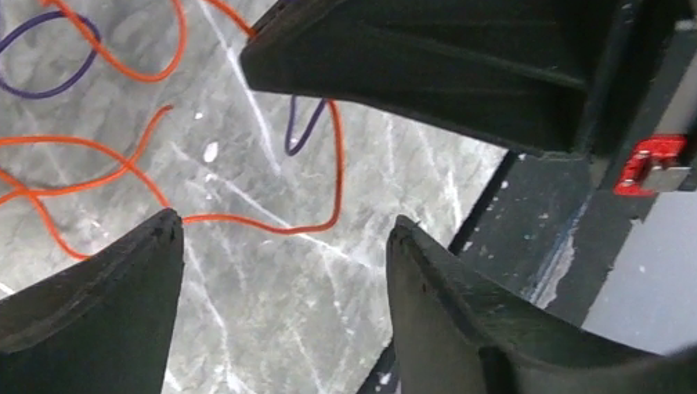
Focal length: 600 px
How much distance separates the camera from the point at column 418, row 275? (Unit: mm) 107 mm
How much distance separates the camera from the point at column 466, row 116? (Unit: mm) 134 mm
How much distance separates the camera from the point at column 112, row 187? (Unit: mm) 218 mm
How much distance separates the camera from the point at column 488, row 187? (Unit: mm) 337 mm
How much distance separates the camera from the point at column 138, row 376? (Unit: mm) 110 mm
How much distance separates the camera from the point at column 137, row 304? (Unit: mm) 107 mm
